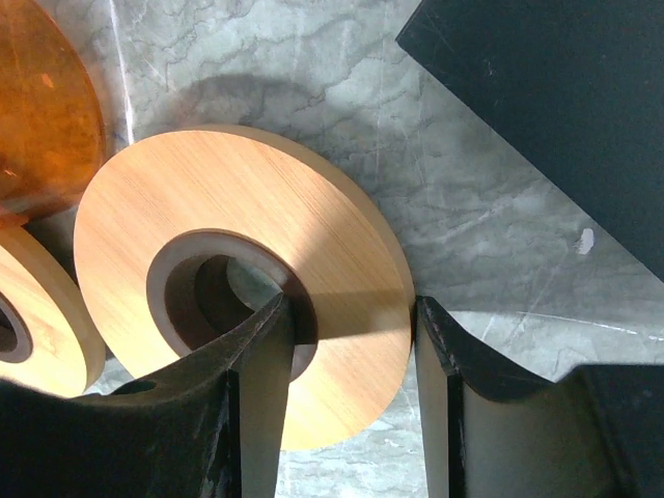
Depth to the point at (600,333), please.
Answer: ~13.3cm
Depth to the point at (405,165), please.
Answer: ~13.1cm
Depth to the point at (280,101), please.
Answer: ~13.7cm
